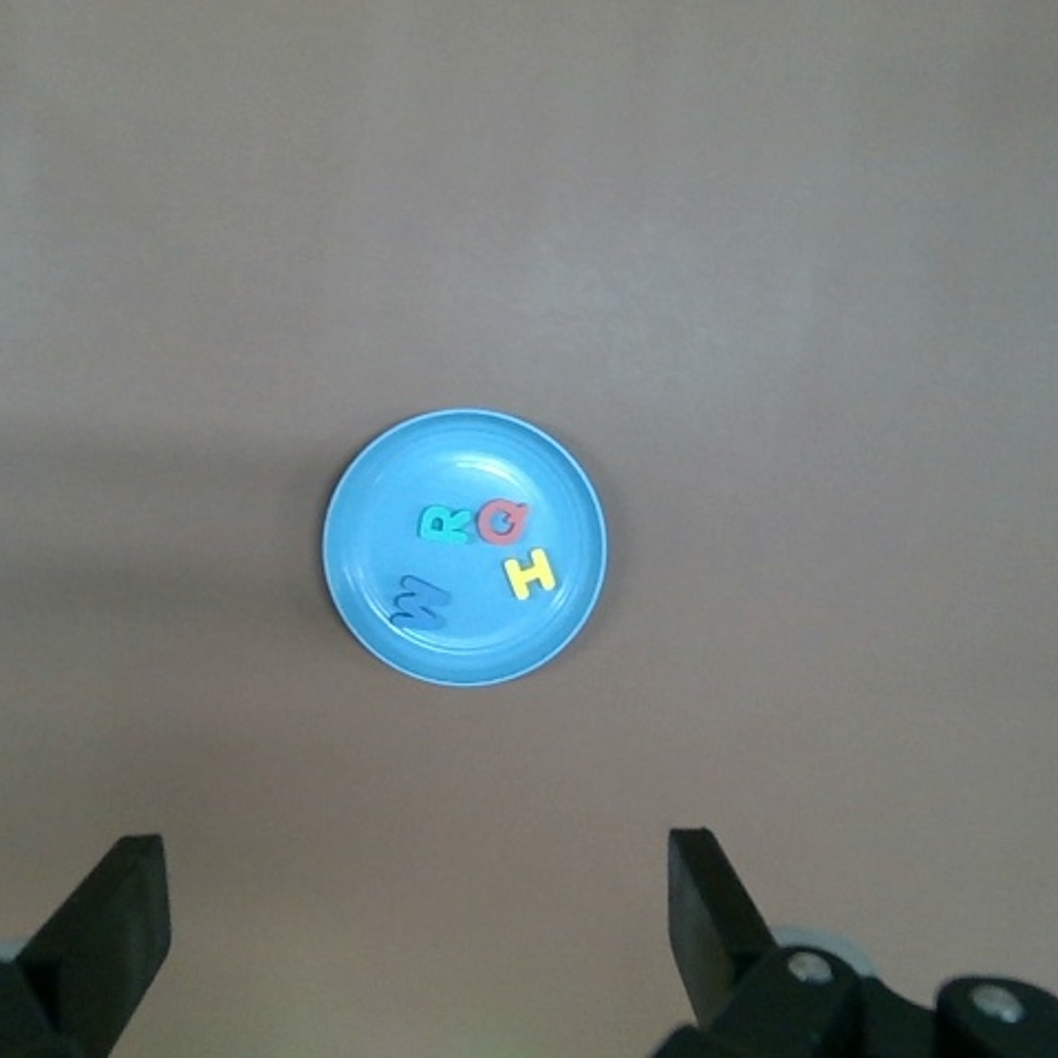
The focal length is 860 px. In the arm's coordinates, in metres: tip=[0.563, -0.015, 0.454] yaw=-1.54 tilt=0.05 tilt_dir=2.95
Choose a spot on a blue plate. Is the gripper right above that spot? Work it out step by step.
Blue plate: at (463, 523)
Spot straight below the gripper: (462, 510)
Offset right in the image ≈ 0.001 m
Offset up in the image ≈ -0.009 m
Image right, in the arm's axes = (cos(yaw), sin(yaw)) = (cos(-1.54), sin(-1.54)) = (0.031, -1.000)
Image up, in the arm's axes = (-sin(yaw), cos(yaw)) = (1.000, 0.031)
Move = offset right · image right + offset up · image up = 0.001 · (0.031, -1.000) + (-0.009) · (1.000, 0.031) = (-0.009, -0.001) m
New position = tip + move = (0.563, -0.015) + (-0.009, -0.001) = (0.554, -0.016) m
Distance to move = √((-0.009)² + (-0.001)²) = 0.009 m
Lined up (within 0.02 m)? 0.009 < 0.02, so yes
